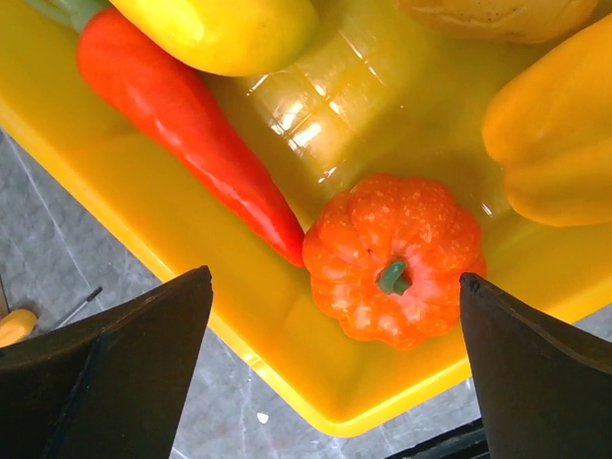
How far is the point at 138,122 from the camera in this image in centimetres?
20.2

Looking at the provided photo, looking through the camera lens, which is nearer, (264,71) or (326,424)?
(264,71)

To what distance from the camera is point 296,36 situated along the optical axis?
6.96 inches

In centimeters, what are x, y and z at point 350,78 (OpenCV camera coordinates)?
(2.1, -7.2, 20.5)

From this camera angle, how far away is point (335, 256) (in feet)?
0.612

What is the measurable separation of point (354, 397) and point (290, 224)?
0.305 feet

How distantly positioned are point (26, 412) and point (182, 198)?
15.6 cm

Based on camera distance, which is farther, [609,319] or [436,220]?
[609,319]

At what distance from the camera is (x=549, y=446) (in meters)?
0.077

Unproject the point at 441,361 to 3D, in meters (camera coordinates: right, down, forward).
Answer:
(0.060, 0.059, 0.189)

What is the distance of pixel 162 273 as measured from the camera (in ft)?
0.664

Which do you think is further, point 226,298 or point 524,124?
point 226,298

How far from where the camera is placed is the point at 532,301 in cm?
17.3

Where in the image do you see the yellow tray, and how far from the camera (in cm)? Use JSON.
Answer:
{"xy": [167, 215], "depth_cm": 20.9}

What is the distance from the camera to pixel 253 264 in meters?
0.229

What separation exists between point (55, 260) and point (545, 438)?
31.0 cm

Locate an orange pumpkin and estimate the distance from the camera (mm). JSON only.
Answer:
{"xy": [393, 257], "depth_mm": 177}

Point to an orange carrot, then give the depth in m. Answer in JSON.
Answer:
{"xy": [182, 115], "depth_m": 0.197}

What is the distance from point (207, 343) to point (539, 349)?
0.251 m

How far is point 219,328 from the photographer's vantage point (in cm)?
20.7
